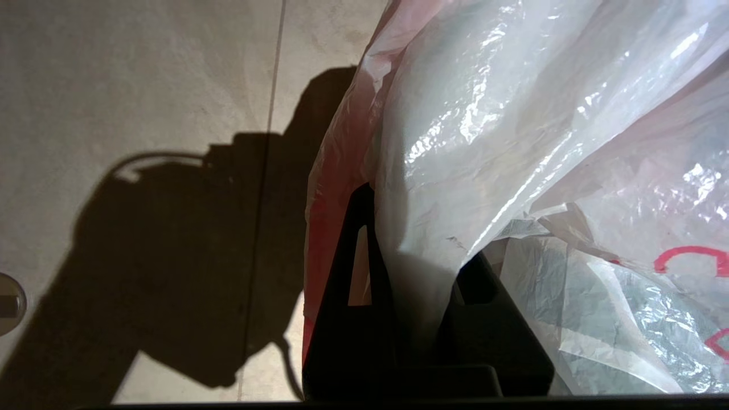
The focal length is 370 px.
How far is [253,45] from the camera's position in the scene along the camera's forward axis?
352 millimetres

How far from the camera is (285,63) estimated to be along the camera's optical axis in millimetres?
356

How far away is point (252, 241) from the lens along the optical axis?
354 mm

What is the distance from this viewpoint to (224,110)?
1.142 ft

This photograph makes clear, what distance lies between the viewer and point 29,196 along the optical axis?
0.325 metres

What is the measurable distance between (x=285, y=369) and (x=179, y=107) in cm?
26.9

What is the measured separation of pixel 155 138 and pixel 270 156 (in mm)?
105

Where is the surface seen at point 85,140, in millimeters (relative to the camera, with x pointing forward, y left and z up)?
(331, 251, 63)

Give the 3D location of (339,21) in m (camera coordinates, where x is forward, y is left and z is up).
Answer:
(0.363, 0.024, 0.187)

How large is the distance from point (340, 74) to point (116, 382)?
0.359 m

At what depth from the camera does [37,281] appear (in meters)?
0.328

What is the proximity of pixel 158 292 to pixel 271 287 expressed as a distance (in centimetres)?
10.3

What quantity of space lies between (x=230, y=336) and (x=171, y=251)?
3.83 inches

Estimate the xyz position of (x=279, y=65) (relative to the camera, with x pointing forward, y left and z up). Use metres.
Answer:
(0.355, 0.081, 0.139)

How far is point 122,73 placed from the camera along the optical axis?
33.5cm

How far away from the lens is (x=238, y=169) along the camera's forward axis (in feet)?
1.151

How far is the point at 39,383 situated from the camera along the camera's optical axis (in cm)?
32.9

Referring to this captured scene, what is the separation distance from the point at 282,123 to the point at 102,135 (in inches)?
6.37
